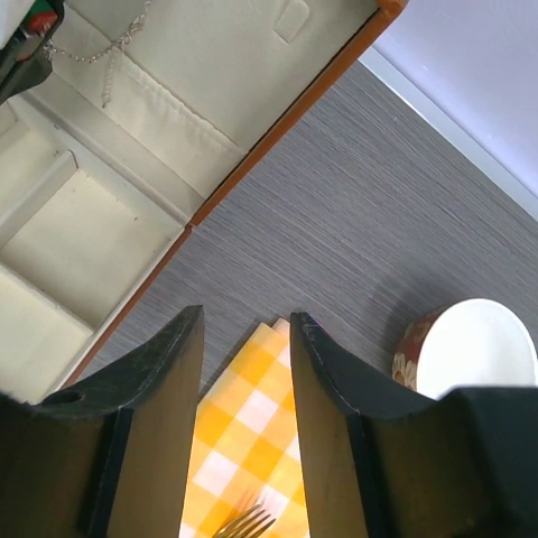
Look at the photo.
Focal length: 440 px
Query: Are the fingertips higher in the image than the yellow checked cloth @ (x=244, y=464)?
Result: yes
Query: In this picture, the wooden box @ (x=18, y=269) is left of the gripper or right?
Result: left
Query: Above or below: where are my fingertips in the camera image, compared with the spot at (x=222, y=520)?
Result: above
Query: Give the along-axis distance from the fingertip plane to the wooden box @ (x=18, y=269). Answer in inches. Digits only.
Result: 4
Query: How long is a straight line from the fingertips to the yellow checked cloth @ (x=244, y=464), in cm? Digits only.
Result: 21
